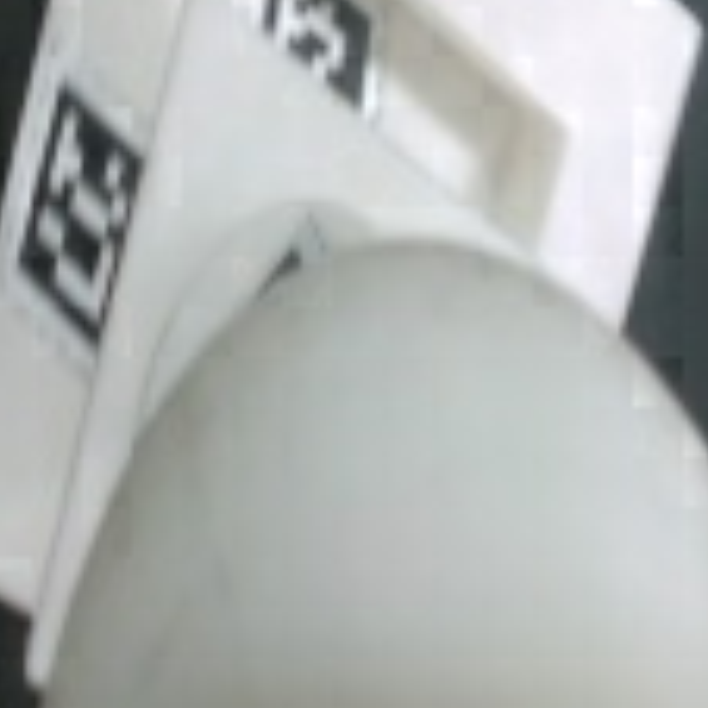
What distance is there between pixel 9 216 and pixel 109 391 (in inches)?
2.17

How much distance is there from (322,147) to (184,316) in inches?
0.88

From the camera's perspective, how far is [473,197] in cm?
19.5

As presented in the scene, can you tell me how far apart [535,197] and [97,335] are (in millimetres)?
82

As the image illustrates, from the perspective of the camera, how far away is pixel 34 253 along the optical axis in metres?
0.172

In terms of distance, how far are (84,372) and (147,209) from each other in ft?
0.155

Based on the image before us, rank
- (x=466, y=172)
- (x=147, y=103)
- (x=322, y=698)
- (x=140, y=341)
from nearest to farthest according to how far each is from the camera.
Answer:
1. (x=322, y=698)
2. (x=140, y=341)
3. (x=147, y=103)
4. (x=466, y=172)

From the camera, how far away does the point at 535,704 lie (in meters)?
0.065

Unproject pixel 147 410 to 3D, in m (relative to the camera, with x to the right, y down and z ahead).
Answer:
(-0.027, 0.004, 0.128)

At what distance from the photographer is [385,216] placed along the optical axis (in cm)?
13.5

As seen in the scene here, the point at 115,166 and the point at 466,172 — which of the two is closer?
the point at 115,166

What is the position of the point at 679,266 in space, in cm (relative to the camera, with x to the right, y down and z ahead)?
(7.3, -1.1, 22.4)

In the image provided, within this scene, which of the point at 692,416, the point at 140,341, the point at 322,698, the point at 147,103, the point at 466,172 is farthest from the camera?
the point at 692,416

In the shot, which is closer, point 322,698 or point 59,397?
point 322,698

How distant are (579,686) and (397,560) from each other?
1.3 centimetres

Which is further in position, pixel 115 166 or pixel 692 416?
pixel 692 416

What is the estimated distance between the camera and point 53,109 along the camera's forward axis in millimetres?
172

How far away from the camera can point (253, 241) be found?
128 millimetres

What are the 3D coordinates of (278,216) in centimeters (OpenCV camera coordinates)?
(-1.0, -1.0, 13.0)

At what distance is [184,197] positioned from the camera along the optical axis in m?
0.128

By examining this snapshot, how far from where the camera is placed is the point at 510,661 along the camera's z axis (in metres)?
0.065

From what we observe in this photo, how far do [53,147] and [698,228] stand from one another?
0.140 meters

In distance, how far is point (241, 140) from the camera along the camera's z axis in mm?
129
